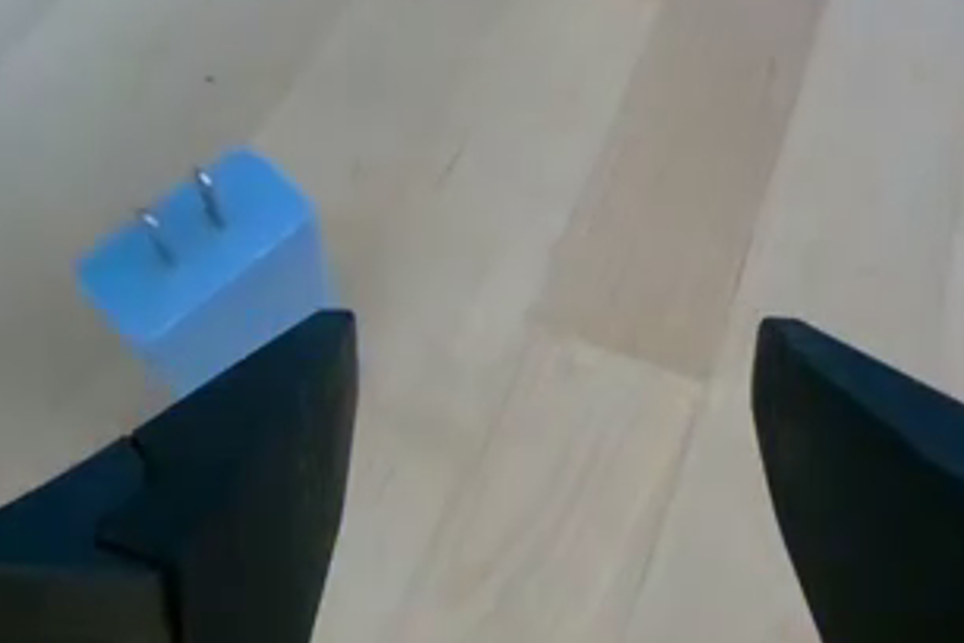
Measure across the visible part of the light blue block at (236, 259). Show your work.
Real span ≈ 4.5 cm
Opposite edges: (121, 339), (311, 208)
Span in pixels = √((311 - 121)² + (339 - 208)²) = 231 px
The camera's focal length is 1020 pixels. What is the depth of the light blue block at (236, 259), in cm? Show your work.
Distance from the camera = focal length · real span / span in pixels = 1020 · 4.5 / 231 = 19.9 cm
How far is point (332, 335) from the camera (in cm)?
9.8
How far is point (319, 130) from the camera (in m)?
0.297
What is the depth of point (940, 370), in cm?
24.1
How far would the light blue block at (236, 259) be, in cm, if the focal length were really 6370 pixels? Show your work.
Distance from the camera = focal length · real span / span in pixels = 6370 · 4.5 / 231 = 124.1 cm
